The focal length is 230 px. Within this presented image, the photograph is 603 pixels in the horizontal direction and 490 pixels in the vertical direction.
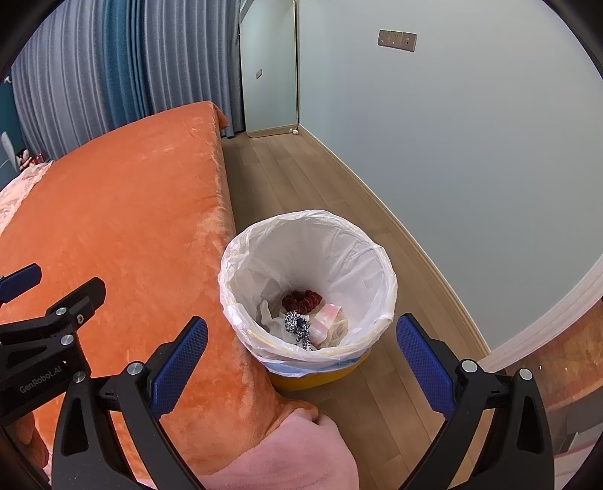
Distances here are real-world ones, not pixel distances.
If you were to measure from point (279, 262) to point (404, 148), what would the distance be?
0.846 meters

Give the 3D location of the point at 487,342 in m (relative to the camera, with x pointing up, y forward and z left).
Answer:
(-0.362, 0.680, -0.753)

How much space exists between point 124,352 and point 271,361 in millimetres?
226

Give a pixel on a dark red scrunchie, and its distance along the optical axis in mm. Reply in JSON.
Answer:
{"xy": [303, 299], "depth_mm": 515}

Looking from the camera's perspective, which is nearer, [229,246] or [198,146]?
[229,246]

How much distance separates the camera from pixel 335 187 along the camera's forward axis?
1.381 m

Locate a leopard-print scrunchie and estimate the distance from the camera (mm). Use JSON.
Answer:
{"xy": [297, 326], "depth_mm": 438}

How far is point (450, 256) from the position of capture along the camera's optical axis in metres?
0.835

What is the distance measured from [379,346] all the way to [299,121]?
199.4 centimetres

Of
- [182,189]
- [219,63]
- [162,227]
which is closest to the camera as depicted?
[162,227]

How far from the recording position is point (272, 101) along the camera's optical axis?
5.863 feet

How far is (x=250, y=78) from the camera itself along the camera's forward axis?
5.125 feet

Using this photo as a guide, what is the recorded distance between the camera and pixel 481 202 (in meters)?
0.631

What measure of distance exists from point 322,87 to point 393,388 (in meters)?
1.825

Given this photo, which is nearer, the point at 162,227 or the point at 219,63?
the point at 162,227

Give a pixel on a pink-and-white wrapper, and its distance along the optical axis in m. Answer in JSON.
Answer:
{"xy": [328, 316], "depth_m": 0.488}

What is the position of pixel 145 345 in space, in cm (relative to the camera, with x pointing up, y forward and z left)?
(-13.1, 26.1, 22.5)

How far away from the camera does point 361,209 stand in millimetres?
1257

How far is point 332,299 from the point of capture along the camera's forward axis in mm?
505

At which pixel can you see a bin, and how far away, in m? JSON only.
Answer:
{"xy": [309, 220], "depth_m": 0.409}

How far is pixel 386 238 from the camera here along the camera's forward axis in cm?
112.3
